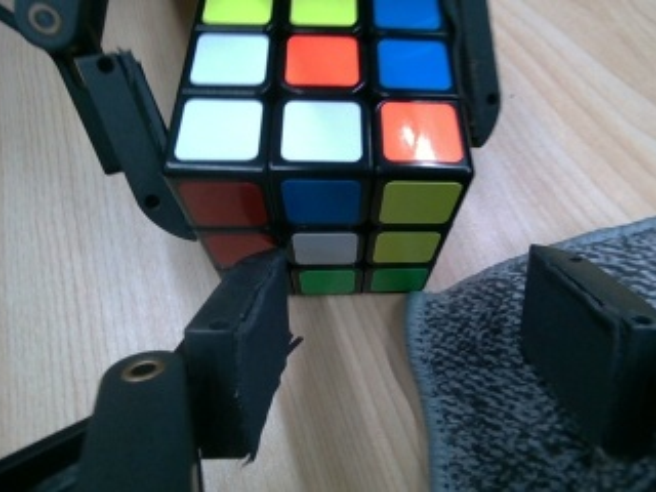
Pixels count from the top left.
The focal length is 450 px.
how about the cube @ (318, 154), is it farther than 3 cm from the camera yep
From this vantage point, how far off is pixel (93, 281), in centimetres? about 13.2 cm
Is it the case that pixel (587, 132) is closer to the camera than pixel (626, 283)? nope
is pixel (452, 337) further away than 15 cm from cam nope
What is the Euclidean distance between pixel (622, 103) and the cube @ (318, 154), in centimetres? about 15.0 cm
